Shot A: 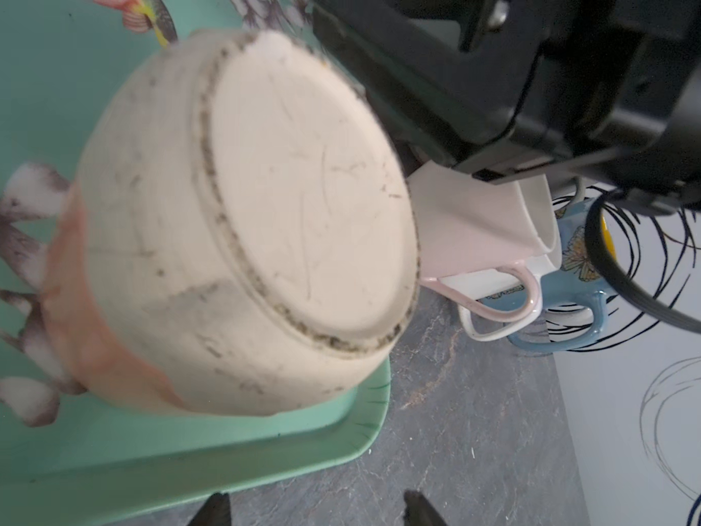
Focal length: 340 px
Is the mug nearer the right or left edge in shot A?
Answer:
right
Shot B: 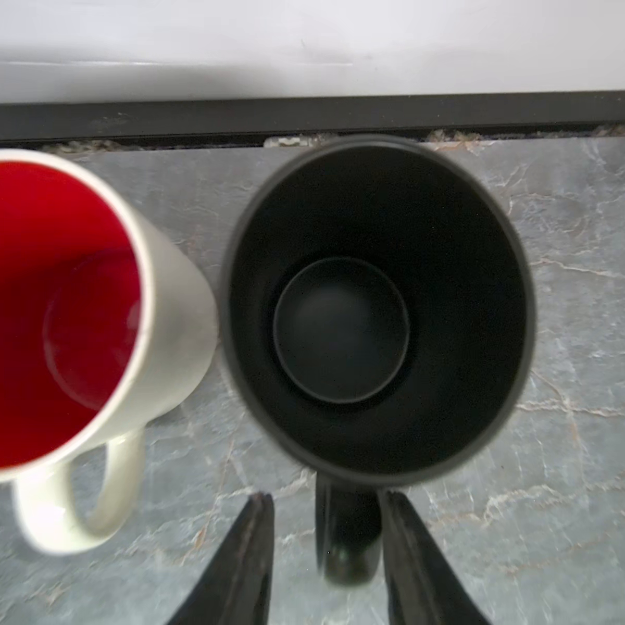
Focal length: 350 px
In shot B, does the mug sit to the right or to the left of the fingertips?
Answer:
left
